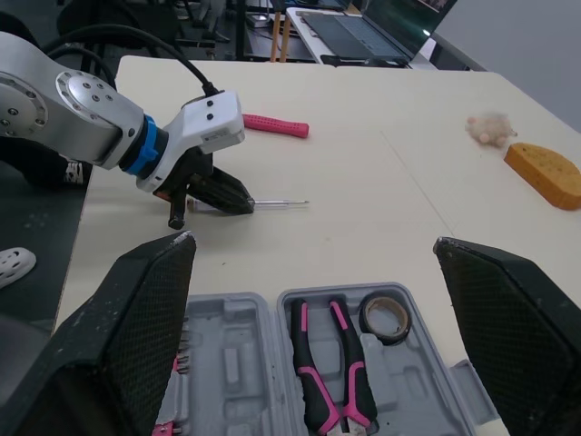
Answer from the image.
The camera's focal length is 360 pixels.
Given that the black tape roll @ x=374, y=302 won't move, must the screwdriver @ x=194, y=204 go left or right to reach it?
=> Right
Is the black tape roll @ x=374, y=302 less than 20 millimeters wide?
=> No
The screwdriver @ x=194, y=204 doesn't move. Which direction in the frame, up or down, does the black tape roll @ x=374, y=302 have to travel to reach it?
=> Up
